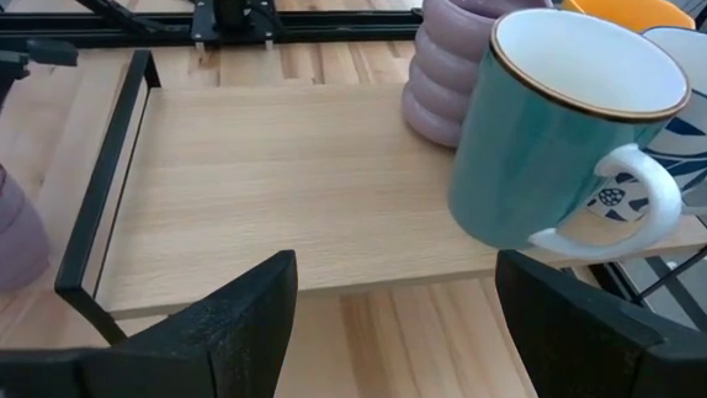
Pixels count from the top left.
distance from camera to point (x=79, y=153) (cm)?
48 cm

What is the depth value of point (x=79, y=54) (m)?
0.61 m

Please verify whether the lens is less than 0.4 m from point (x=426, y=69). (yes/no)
yes

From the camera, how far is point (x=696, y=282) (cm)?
141 cm

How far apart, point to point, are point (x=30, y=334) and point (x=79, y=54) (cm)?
45 cm

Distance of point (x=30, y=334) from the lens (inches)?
13 in

